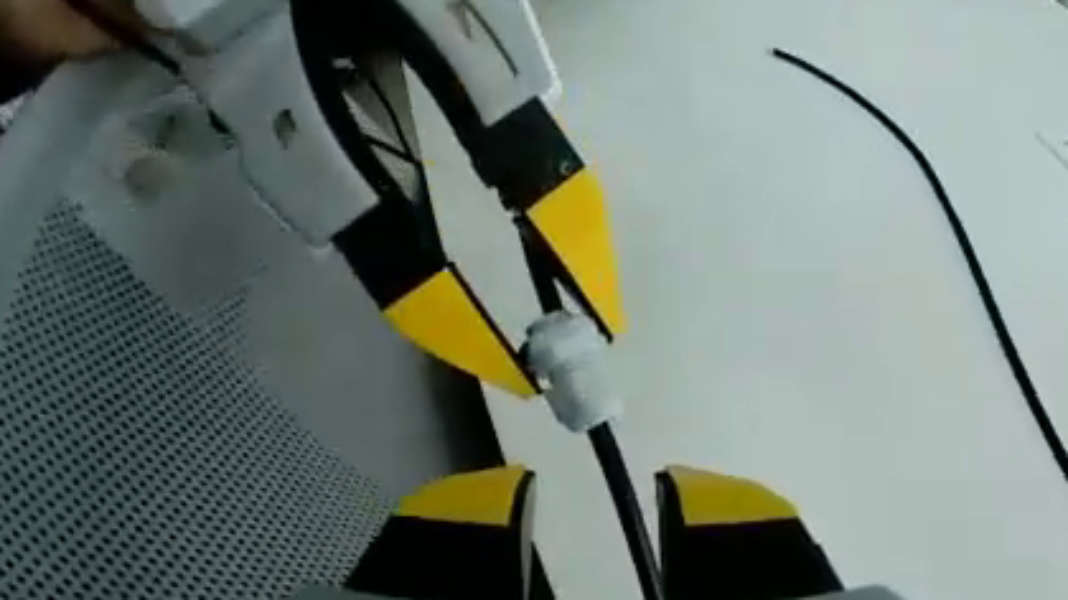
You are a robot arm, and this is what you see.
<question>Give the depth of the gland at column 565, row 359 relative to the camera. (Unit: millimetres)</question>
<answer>approximately 136 mm</answer>
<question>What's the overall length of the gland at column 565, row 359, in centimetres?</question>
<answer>approximately 3.2 cm</answer>
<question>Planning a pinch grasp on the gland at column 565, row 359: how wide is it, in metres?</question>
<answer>approximately 0.021 m</answer>
